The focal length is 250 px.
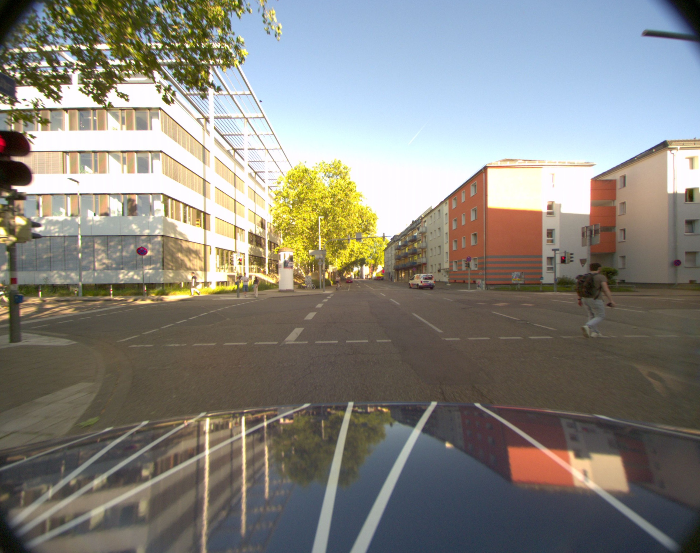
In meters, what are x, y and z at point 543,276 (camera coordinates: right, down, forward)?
(19.06, -0.23, 24.36)

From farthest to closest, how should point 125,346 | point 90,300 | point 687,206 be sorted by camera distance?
1. point 687,206
2. point 90,300
3. point 125,346

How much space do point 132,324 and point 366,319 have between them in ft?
26.8

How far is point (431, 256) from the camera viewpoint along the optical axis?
1651 inches

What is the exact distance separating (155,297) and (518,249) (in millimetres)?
32054

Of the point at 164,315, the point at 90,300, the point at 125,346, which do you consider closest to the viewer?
the point at 125,346

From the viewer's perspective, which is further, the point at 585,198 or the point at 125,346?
the point at 585,198

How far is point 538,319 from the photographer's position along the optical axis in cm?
857

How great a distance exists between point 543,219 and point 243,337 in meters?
29.0

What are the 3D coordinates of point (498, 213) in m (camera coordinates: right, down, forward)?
(14.50, -6.45, 24.23)

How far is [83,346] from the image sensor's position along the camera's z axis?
613cm

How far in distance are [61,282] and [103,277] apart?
3769mm

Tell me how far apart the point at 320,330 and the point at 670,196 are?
33.0 meters

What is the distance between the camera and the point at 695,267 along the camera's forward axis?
2144 centimetres

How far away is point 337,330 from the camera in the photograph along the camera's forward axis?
7.22m

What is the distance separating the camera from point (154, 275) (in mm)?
21742

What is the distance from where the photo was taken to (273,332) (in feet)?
23.5

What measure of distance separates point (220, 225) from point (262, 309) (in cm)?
2477

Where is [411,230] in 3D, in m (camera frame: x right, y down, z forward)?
(13.75, -11.04, 56.11)

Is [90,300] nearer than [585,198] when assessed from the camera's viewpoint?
Yes

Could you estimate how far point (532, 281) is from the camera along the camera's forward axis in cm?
2433

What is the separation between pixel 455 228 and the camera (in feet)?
107

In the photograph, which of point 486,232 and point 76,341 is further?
point 486,232
